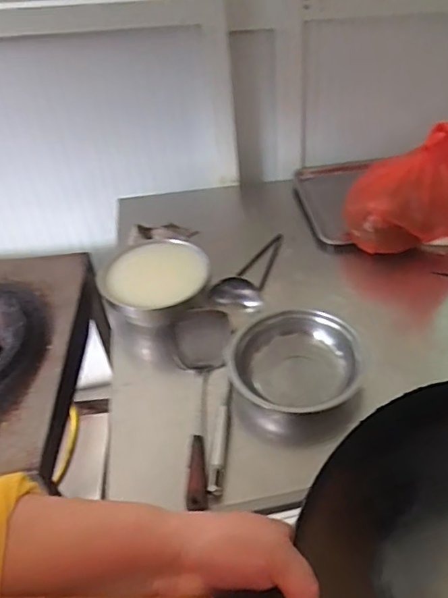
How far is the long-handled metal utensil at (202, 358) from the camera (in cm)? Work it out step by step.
Edge pixels: (207, 308), (207, 492)
Physical size ≈ 26.6 cm
Apparent size = 492 - 308 = 184 px
Focal length ≈ 540 px
Depth = focal length · physical size / apparent size = 540 · 26.6 / 184 = 78.1 cm
